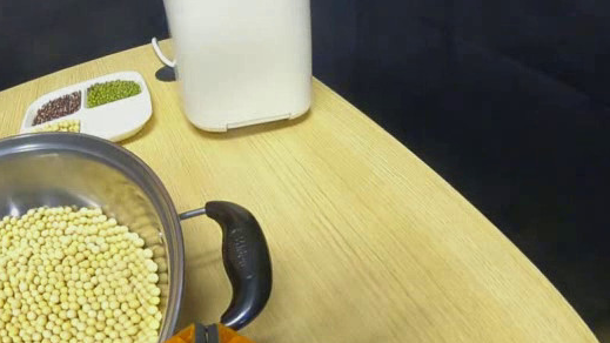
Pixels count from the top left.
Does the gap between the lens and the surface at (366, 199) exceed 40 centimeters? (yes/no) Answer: No.
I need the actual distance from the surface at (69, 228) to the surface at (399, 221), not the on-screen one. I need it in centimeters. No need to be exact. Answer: 22 centimeters.
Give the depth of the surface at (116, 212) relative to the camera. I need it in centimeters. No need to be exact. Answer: 22 centimeters.
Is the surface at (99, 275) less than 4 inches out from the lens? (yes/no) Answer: No.
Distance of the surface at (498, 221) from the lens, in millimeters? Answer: 680 millimeters.
